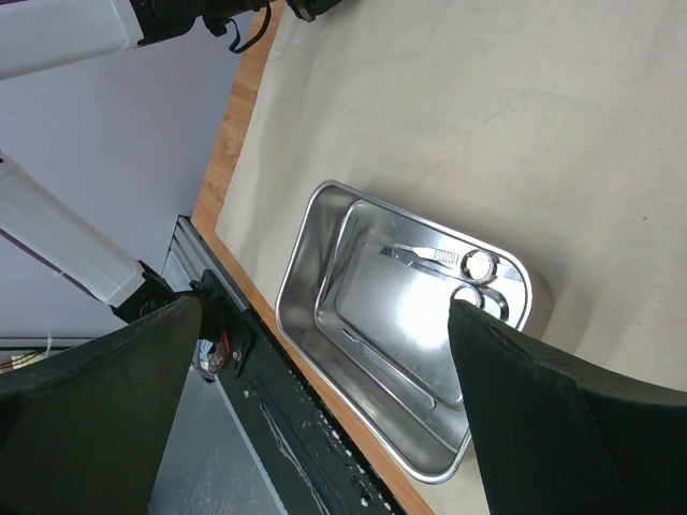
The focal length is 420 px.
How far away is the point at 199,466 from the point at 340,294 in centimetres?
39.5

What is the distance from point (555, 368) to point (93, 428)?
96 millimetres

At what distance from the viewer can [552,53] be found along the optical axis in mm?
284

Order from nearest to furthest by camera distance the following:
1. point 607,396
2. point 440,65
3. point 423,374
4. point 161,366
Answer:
point 607,396 < point 161,366 < point 423,374 < point 440,65

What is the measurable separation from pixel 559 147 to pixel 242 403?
1.525 ft

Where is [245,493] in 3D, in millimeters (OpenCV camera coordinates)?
(-116, 291, 506)

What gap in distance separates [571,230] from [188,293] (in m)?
0.51

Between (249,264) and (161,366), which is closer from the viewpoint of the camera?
(161,366)

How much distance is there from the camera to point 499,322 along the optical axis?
11.7cm

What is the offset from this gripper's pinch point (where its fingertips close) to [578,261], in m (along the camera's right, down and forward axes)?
(0.152, -0.016, 0.105)

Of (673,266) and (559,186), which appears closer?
(673,266)

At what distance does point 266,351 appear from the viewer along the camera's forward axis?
51.6 centimetres

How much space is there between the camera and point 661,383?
0.703 feet

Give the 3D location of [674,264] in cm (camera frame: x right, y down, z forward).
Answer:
(17.6, 0.5, 21.7)

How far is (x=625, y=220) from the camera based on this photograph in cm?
23.7

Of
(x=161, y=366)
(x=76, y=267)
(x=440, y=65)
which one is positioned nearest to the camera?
(x=161, y=366)

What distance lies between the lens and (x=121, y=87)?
688 millimetres

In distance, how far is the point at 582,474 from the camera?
0.07 meters

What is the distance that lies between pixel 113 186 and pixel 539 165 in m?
0.72

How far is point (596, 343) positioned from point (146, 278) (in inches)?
18.86

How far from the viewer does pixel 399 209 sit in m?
0.33

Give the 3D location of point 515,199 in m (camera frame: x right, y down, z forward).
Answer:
(0.123, -0.039, 0.291)

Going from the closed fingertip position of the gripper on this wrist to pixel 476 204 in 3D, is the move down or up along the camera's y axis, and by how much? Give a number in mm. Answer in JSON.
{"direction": "up", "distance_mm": 58}

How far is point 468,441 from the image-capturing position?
24.4cm

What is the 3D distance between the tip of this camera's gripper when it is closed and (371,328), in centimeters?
23.8

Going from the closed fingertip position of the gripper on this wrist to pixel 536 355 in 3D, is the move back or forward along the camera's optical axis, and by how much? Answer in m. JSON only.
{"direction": "back", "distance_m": 0.057}

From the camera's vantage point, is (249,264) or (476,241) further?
(249,264)
